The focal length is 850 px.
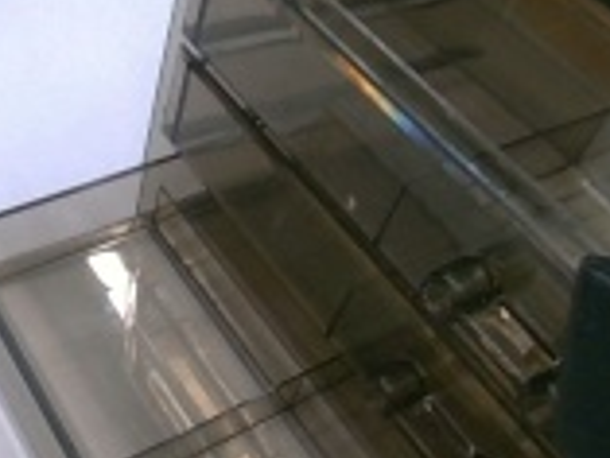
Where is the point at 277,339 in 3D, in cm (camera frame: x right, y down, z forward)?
(-0.8, 2.9, 22.4)

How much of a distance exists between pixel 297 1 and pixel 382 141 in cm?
3.6

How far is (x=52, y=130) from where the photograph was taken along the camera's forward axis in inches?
11.18

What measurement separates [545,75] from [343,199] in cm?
11.7

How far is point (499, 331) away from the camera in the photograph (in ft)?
0.522

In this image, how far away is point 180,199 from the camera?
0.790ft

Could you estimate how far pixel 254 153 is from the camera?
0.207m

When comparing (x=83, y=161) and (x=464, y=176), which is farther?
(x=83, y=161)

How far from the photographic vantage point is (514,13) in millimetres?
283

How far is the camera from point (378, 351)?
19.2 centimetres

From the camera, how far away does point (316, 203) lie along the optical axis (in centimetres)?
19.4

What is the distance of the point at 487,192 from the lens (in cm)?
15.7

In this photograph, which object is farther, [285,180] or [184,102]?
[184,102]

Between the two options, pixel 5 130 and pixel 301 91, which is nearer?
pixel 301 91

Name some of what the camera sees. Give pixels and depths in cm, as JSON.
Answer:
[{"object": "lowest drawer", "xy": [238, 409], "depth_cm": 22.5}]

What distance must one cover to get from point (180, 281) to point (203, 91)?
61 mm

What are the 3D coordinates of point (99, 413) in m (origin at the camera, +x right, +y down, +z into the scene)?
(-0.054, 0.048, 0.214)

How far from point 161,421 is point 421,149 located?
10.2 centimetres
